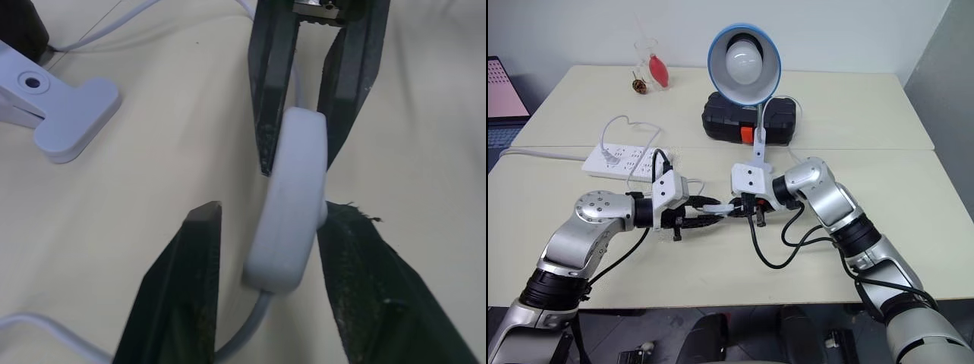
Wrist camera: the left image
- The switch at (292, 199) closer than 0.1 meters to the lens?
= Yes
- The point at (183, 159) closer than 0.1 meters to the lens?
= No
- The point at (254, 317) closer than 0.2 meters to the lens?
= Yes
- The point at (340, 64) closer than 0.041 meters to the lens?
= No
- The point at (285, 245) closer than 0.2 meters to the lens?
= Yes
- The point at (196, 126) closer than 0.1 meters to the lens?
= No
